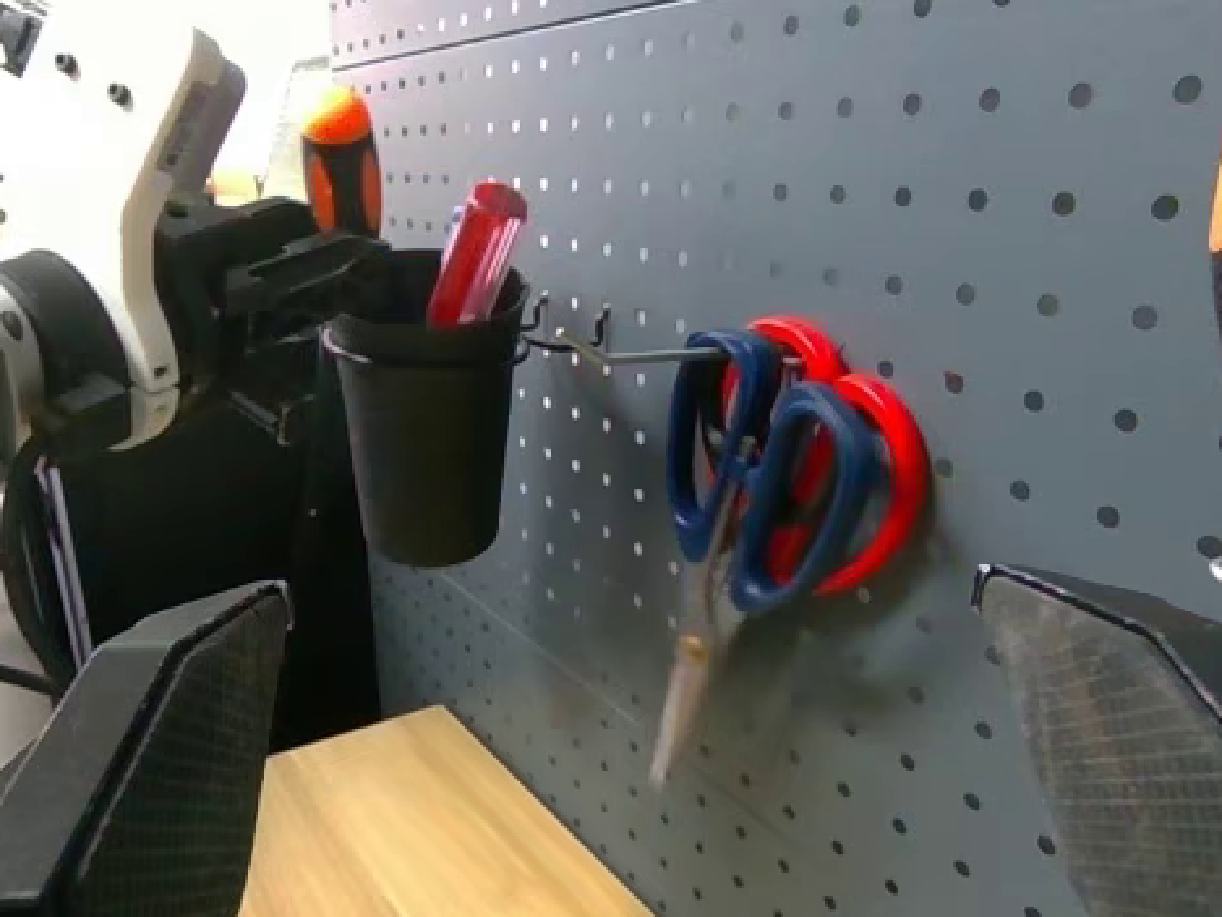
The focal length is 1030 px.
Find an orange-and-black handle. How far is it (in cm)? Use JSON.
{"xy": [340, 152], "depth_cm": 31.8}
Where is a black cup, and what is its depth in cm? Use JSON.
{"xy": [426, 390], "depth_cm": 37.7}
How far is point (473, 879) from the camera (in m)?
0.49
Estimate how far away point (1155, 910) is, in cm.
7.7
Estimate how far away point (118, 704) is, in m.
0.08
